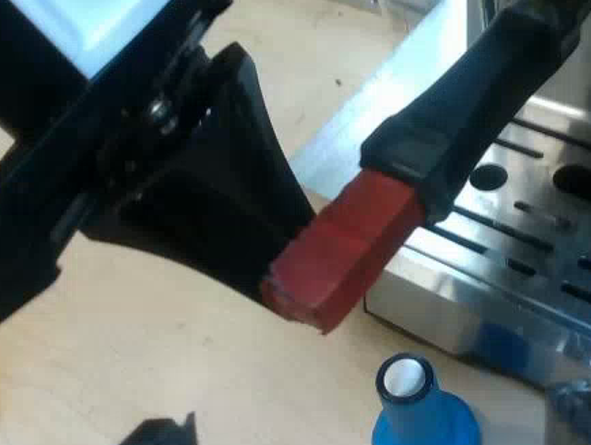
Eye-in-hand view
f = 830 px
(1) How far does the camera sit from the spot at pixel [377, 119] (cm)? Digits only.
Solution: 46.7
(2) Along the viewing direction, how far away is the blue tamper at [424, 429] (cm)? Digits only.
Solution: 34.6
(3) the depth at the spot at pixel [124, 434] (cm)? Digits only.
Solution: 44.0
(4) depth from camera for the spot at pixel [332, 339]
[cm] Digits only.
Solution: 44.2
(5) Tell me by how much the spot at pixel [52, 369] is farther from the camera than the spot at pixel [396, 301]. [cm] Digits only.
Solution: 7.6
